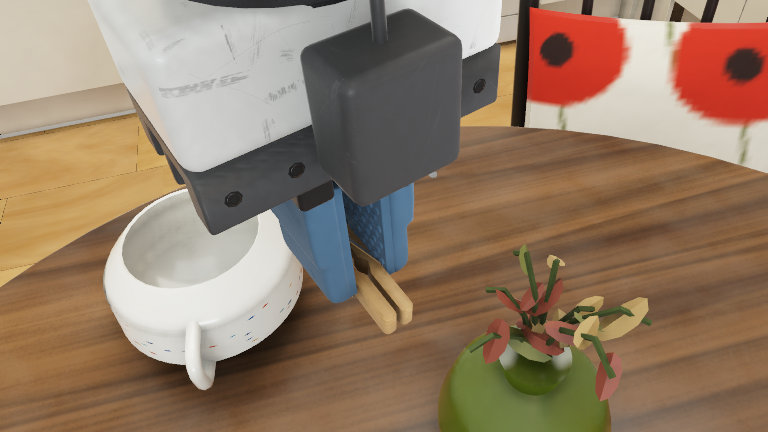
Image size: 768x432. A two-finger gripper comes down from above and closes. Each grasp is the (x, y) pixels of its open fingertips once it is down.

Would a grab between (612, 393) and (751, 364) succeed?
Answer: No

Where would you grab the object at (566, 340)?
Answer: [[528, 388], [665, 307]]

